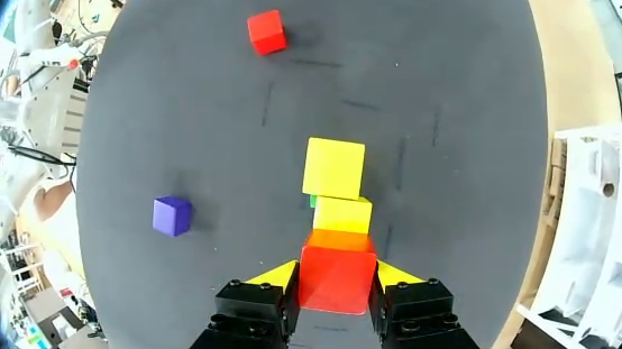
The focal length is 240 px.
(1) Teleop here, how wide is the yellow cubes so I can set the jaws?
A. 4.8 cm
B. 3.0 cm
Solution: B
(2) Guess how far the loose red cube at [266, 31] is from the lens.
A. 17.5 cm
B. 8.0 cm
C. 38.4 cm
Solution: A
(3) Which is farther from the spot the photo was taken from, the purple cube at [173, 214] or the yellow cubes?
A. the yellow cubes
B. the purple cube
Solution: B
